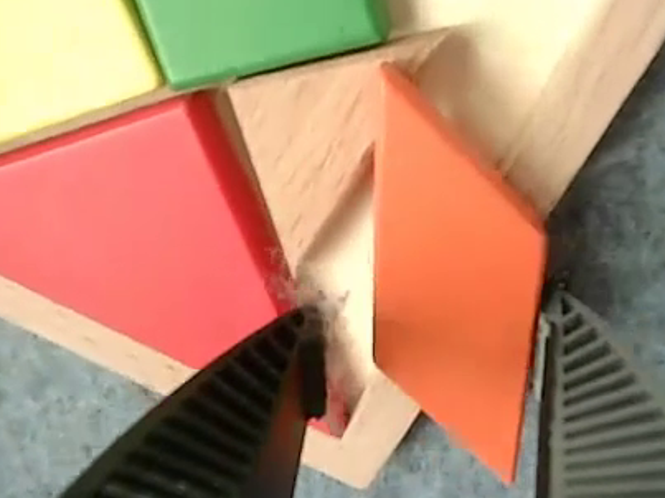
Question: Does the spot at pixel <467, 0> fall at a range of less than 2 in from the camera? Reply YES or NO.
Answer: NO

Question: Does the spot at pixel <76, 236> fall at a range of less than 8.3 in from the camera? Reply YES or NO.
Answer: YES

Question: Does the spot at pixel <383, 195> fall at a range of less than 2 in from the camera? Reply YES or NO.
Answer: NO

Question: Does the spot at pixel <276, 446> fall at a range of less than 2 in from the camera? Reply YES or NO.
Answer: NO

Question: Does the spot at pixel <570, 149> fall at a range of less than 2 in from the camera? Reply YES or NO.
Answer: NO

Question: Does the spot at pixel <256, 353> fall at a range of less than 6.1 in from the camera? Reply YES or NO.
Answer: YES

